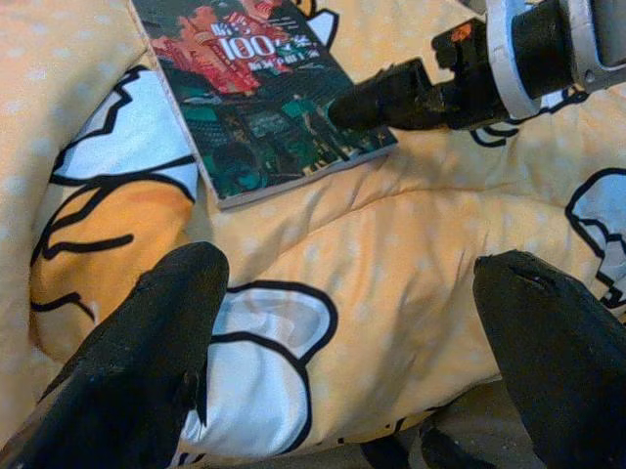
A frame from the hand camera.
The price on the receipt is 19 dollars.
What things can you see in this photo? There is a book, a yellow-orange quilt with cartoon prints, and some black gripper fingers and robot parts.
Compute the norm of the vector from the book at (264, 92) to the spot at pixel (597, 114). Tell me briefly. Estimated: 27.8 centimetres.
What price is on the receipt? The price on the receipt is 19 dollars.
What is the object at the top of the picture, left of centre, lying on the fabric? It is a book with a red and dark green cover.
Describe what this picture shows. A book with a red and dark green cover lies on a yellow-orange cartoon-print quilt, with black robot gripper fingers reaching into view.
distance from camera to the book at (264, 92)? Tell me briefly. I'd say 30.5 centimetres.
